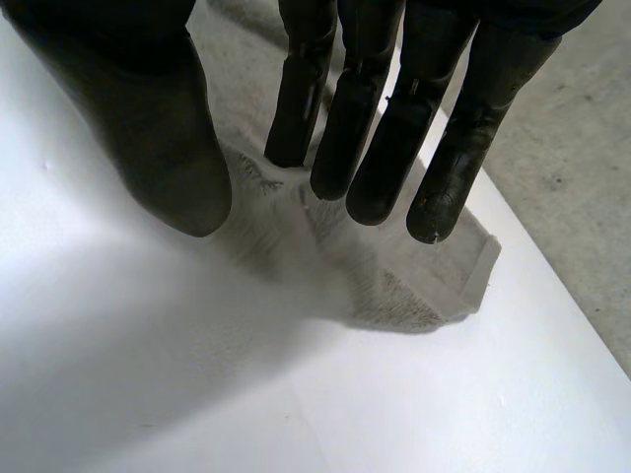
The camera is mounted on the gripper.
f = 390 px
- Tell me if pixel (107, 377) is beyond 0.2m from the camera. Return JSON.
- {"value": false}
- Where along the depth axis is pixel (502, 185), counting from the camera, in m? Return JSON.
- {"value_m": 0.628}
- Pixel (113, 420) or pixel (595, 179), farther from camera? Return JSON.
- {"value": "pixel (595, 179)"}
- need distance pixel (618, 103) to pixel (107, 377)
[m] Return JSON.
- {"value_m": 0.657}
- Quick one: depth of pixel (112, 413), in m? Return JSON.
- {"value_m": 0.144}
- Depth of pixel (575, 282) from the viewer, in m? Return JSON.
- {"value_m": 0.572}
